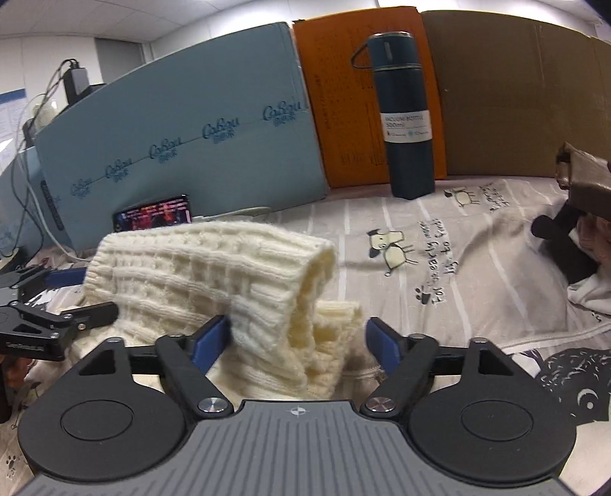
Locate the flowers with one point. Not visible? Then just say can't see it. can't see it
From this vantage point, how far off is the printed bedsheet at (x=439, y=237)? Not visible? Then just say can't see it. 8.8 inches
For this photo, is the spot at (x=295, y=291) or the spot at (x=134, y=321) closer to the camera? The spot at (x=295, y=291)
